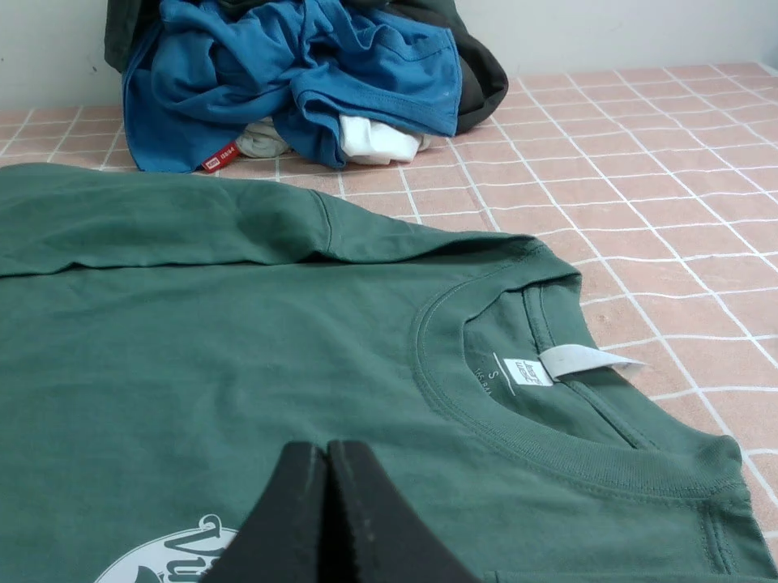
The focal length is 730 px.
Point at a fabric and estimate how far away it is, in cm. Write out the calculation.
Location: (309, 61)
Endpoints: (123, 86), (458, 86)
Size in pixels = 458 - 123 = 335 px
True size ~ 26.2 cm
Depth = focal length * true size / size in pixels = 730 * 26.2 / 335 = 57.1 cm
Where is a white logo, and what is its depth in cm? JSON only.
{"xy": [177, 557], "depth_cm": 28.2}
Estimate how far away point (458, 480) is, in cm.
30.7
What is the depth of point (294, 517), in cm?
8.9
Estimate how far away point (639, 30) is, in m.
0.719
